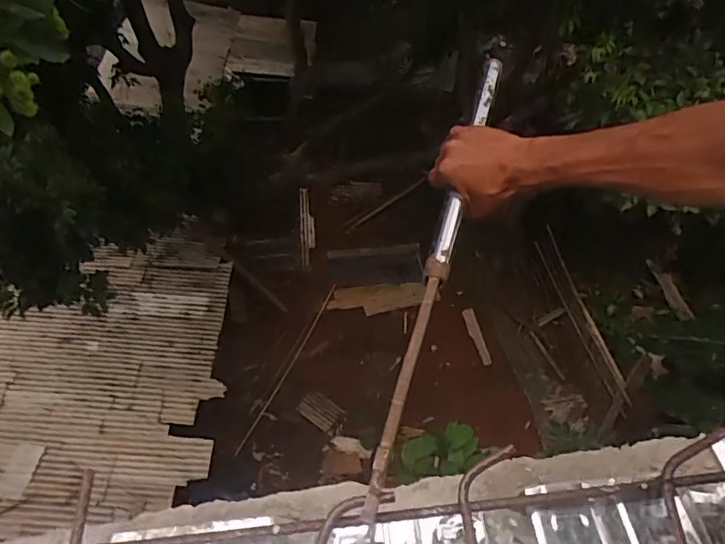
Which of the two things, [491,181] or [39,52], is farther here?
[39,52]

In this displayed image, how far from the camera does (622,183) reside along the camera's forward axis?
19.03 inches

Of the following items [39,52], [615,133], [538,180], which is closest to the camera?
[615,133]

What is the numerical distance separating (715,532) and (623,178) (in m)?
0.324

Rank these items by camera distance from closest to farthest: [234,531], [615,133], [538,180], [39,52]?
[234,531]
[615,133]
[538,180]
[39,52]

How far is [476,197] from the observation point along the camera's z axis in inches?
23.17

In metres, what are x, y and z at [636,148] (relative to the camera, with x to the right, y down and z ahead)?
(0.228, -0.103, 0.462)

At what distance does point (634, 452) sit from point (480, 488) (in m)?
0.163

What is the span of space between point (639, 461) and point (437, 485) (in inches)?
7.79

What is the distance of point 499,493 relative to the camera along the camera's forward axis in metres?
0.508

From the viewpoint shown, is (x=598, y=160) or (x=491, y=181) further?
(x=491, y=181)

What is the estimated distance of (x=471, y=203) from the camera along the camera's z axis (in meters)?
0.595

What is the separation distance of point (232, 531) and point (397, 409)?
158 mm

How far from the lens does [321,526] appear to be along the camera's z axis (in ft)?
1.408

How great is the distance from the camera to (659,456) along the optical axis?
537 mm

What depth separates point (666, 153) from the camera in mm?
440

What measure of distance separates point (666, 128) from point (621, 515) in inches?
12.51

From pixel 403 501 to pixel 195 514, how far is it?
19.0 centimetres

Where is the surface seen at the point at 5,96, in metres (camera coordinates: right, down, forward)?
(-0.686, -0.338, 1.069)

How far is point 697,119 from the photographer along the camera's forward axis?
1.405ft

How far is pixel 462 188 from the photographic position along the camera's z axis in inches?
23.09

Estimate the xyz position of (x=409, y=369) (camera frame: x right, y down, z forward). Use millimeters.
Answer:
(40, 83, 472)
